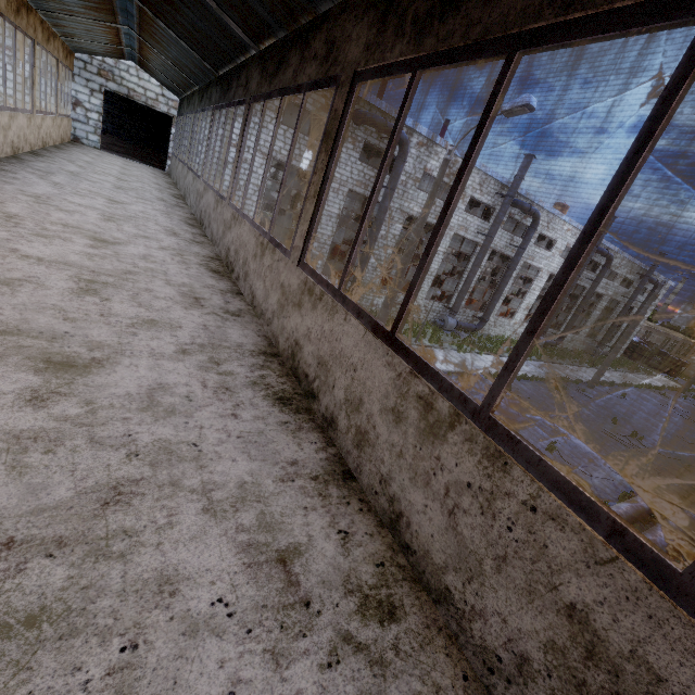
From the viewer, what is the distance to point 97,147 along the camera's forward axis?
1398 centimetres

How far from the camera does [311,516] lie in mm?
1770

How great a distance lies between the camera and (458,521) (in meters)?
1.50

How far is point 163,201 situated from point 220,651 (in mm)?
9603

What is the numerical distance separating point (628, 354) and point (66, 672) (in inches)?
2592

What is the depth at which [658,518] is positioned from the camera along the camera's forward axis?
12.6 meters

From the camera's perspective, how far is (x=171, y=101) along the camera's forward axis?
14328 mm

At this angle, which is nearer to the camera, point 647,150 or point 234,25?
point 647,150

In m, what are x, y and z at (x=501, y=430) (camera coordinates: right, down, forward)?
(0.62, 0.34, 1.40)

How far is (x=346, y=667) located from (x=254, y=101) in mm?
5938

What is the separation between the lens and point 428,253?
5.99 feet

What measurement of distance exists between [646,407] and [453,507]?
3517cm

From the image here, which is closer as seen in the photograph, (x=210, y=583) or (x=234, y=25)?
(x=210, y=583)

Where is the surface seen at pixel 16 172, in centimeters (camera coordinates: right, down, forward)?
(-581, -308, 611)

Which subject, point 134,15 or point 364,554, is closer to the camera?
point 364,554

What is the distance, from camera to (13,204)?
4.50 meters

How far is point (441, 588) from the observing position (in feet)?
5.07

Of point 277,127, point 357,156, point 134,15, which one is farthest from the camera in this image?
point 357,156

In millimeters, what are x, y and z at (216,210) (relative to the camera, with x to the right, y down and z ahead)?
(-2352, -2469, 6246)

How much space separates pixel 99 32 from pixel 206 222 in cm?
745

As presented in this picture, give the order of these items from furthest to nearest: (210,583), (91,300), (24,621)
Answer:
1. (91,300)
2. (210,583)
3. (24,621)

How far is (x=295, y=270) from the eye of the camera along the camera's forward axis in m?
3.15

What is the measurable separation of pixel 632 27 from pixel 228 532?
95.1 inches
